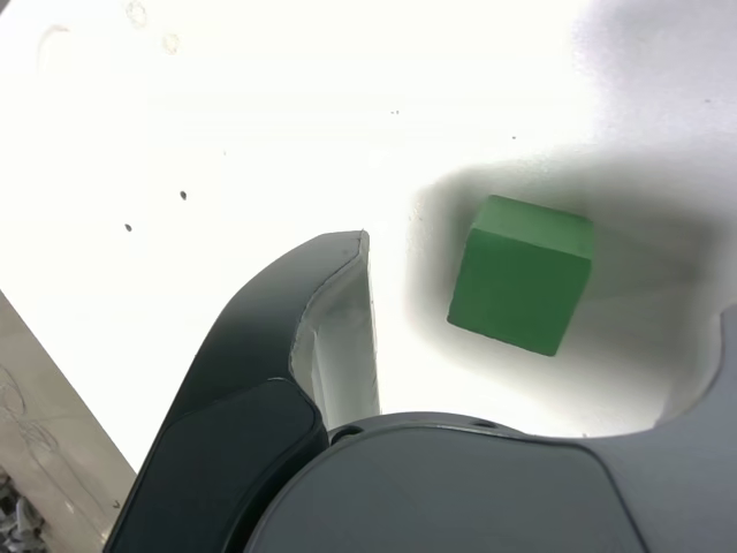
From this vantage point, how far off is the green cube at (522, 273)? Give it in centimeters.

14.8 cm.

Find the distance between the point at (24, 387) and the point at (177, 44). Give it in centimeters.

325.3 cm.

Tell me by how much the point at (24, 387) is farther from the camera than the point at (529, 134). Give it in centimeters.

251.9 cm.

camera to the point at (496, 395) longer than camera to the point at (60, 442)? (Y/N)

N.

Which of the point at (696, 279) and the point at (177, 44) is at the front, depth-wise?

The point at (696, 279).

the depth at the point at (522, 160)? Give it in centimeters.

17.0 cm.

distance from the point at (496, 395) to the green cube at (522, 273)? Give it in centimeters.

9.6 cm.

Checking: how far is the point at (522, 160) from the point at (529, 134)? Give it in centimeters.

1.0 cm.

